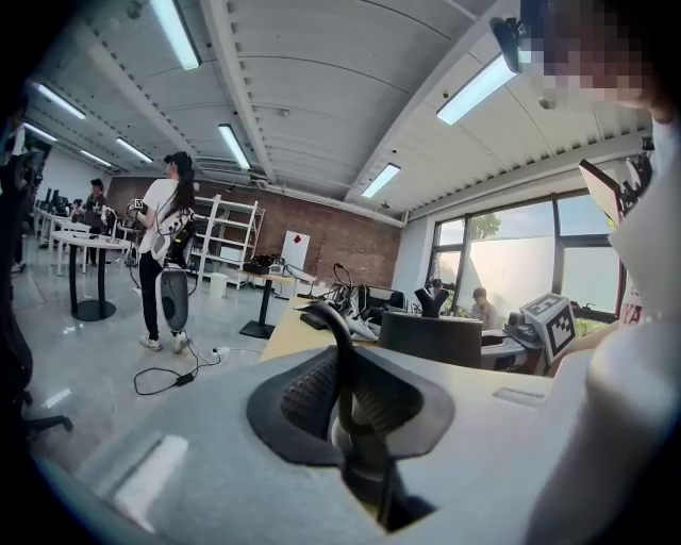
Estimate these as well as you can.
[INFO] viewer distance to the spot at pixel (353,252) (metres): 4.31
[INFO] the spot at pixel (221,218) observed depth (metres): 3.31
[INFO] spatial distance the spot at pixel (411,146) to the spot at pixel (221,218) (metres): 4.24
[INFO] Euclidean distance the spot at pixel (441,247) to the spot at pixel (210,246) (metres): 5.51
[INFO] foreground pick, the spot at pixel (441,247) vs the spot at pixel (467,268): spot at pixel (467,268)
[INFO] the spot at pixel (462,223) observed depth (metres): 2.91
